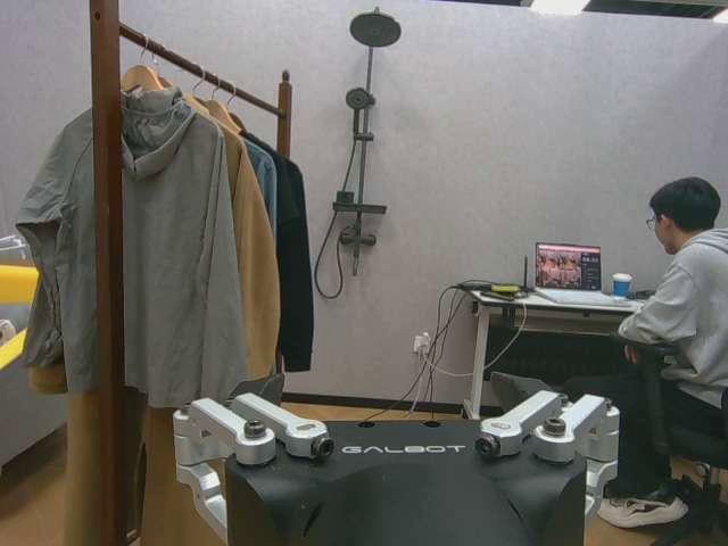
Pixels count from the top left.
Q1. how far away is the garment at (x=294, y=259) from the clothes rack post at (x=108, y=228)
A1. 50cm

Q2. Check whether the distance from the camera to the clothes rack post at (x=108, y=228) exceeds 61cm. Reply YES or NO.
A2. YES

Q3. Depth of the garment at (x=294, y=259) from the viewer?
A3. 128cm

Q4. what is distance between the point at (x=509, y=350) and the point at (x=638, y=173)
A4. 119cm

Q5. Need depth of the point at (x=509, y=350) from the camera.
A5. 221cm

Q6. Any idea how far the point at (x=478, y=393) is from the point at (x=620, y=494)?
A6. 75cm

